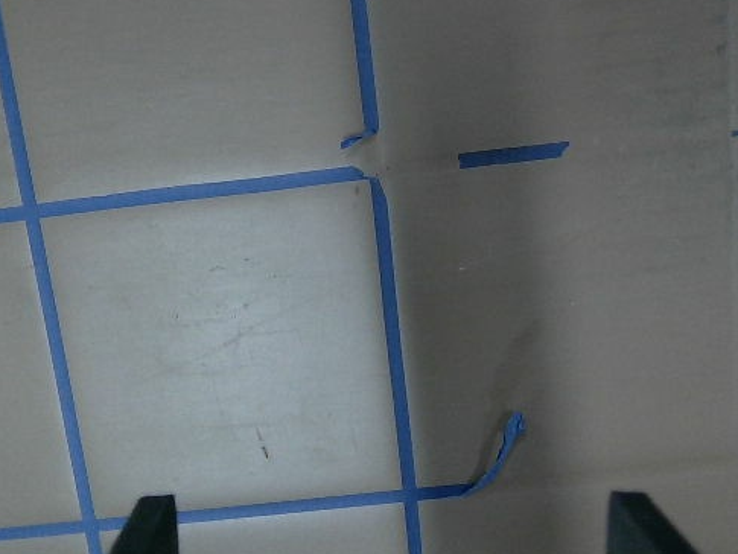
How far off is pixel (142, 251) from pixel (162, 168) (meters)? Use a full sentence. The actual distance between pixel (162, 168) and pixel (142, 251) is close to 0.06 m.
Report the depth value at pixel (162, 168). In meters, please. Use a full sentence. The range from the camera to pixel (162, 168) is 0.48 m.
depth from camera for pixel (478, 93)
In meters, please. Use a full sentence. Relative to the camera, pixel (478, 93) sits at a depth of 0.47 m.
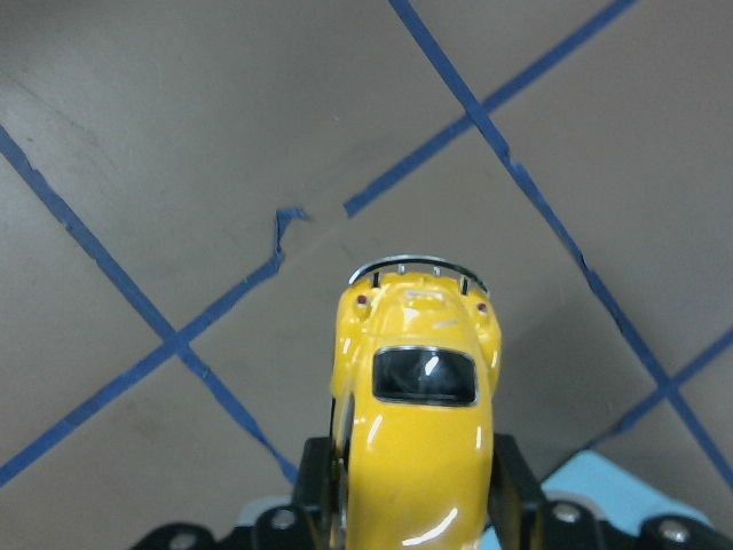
How far off is pixel (712, 264) from pixel (628, 408) (meters)? Use a full sentence. The actual distance between pixel (628, 408) and pixel (712, 264) is close to 0.12 m.
Report the depth value at pixel (675, 379). In meters, please. Use a full sentence. The range from the camera to pixel (675, 379) is 0.37 m.
depth from camera for pixel (246, 173)
In meters, please. Use a full sentence. Relative to the camera, pixel (246, 173) sits at a depth of 0.33 m.
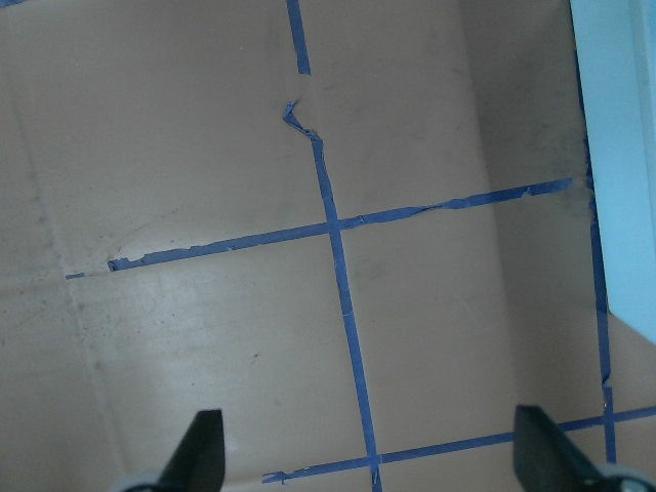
How far off is pixel (641, 372) from pixel (597, 86) (meters)? Use a full sentence. The actual distance between pixel (597, 86) and pixel (641, 372) is close to 0.28 m.
Report the depth value at pixel (287, 49). In meters, please. Use a full sentence. The range from the camera to pixel (287, 49) is 0.41 m.
depth from camera for pixel (501, 328)
In meters, please. Use a full sentence. Relative to the camera, pixel (501, 328) sits at a depth of 0.45 m.
